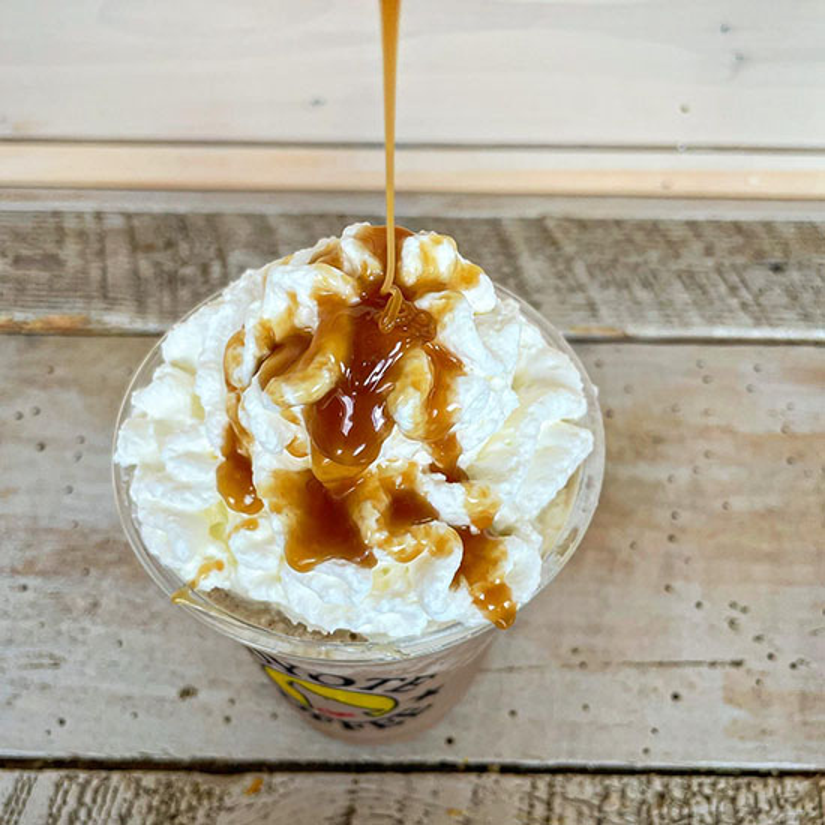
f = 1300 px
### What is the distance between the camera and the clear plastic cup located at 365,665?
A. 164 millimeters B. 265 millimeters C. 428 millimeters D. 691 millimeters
B

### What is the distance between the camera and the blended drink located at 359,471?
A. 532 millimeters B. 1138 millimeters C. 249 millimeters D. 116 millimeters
C

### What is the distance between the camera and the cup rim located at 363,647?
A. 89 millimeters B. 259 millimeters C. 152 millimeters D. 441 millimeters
B

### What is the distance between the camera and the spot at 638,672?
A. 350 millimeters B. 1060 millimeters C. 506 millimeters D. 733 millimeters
A

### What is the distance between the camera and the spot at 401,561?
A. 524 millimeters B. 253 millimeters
B

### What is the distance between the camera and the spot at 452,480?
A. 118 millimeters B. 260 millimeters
B

